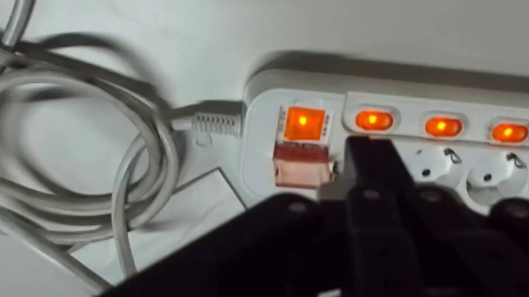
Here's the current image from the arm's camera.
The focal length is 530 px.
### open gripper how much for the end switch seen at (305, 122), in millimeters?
The real width of the end switch seen at (305, 122) is roughly 23 mm.

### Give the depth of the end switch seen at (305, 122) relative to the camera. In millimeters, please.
The end switch seen at (305, 122) is at a depth of 307 mm.

